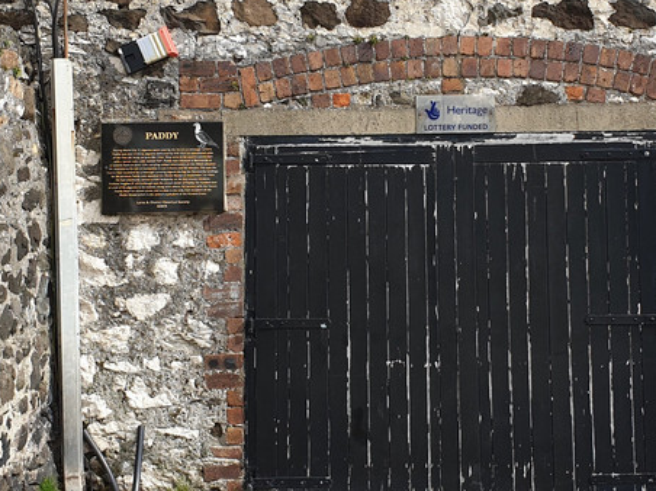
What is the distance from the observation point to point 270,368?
5.65m

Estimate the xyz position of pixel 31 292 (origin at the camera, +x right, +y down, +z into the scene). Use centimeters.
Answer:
(-160, 25, 552)

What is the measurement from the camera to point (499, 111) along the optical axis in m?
5.48

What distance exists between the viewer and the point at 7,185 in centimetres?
521

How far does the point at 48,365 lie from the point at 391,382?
6.33 ft

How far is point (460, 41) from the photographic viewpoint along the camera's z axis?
549 centimetres

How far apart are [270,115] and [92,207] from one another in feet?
3.75

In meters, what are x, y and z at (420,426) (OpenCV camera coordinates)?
(0.52, 1.01, 5.58)

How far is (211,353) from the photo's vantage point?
566 centimetres

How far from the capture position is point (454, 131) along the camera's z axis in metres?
5.50

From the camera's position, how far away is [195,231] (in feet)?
18.6

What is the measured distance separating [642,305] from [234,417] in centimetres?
237

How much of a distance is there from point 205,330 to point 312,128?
1.29 meters

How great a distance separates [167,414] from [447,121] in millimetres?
2275

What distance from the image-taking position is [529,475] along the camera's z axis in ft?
18.2

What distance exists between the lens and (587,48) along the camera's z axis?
17.8 feet

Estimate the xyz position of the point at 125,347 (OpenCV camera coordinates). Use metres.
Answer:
(-1.13, 0.57, 5.73)

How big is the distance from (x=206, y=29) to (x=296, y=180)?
1008 mm
